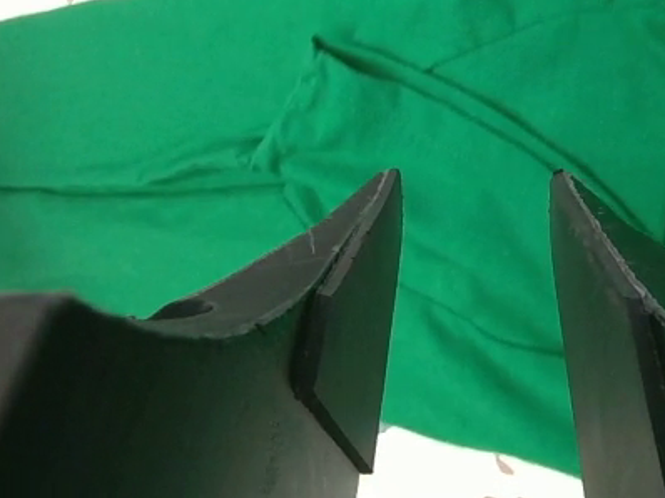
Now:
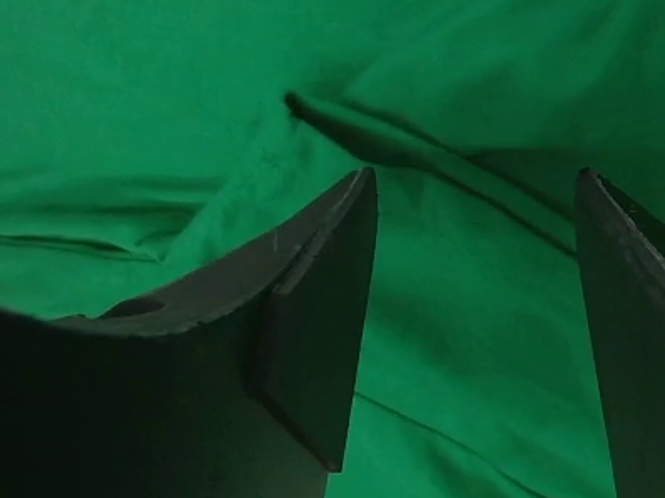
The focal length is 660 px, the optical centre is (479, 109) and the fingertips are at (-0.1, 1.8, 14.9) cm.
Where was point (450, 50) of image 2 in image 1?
out of view
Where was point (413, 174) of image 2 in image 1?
[391, 85]
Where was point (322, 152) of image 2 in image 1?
[333, 69]
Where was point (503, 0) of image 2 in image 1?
out of view
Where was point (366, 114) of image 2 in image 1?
[363, 48]
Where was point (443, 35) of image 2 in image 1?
out of view
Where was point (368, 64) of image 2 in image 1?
[364, 18]
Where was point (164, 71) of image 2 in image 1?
[257, 46]
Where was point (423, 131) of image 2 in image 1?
[395, 53]
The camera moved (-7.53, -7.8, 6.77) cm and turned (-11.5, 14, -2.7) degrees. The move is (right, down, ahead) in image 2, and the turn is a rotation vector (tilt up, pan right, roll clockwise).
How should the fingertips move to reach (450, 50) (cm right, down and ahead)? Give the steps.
Same point in image 1: out of view, so can't triangulate
Estimated depth ≈ 14.7 cm
Right of the camera = (x - centre x) × depth / focal length = (450 - 479) × 14.7 / 660 = -0.6 cm
Down from the camera = (y - centre y) × depth / focal length = (50 - 109) × 14.7 / 660 = -1.3 cm
From the fingertips = (right, down, depth) - fingertips = (-0.6, -1.3, 14.7) - (-0.1, 1.8, 14.9) = (-0.5, -3.1, -0.2) cm
If I closed now, would that point be between the fingertips? no
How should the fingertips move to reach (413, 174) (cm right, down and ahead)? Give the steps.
Same point in image 1: (391, 85)
Lens distortion: small
Corrected for the turn = (391, 85) rotated by (11.5, -14, 2.7) degrees = (217, -66)
Parallax in y = -66 - 174 = -240 px
Pixels from centre = -66 - 109 = -175 px
Depth = (focal length × move down - pixels from centre × move ahead) / parallax = (660 × (-7.8) - (-175) × 6.77) / (-240) = (-5148 - (-1184.75)) / (-240) = -3963.25 / (-240) = 16.5 cm
Right of the camera = (x - centre x) × depth / focal length = (413 - 479) × 16.5 / 660 = -1.6 cm
Down from the camera = (y - centre y) × depth / focal length = (174 - 109) × 16.5 / 660 = 1.6 cm
From the fingertips = (right, down, depth) - fingertips = (-1.6, 1.6, 16.5) - (-0.1, 1.8, 14.9) = (-1.5, -0.2, 1.6) cm
If I closed now, would that point be between the fingertips? maybe
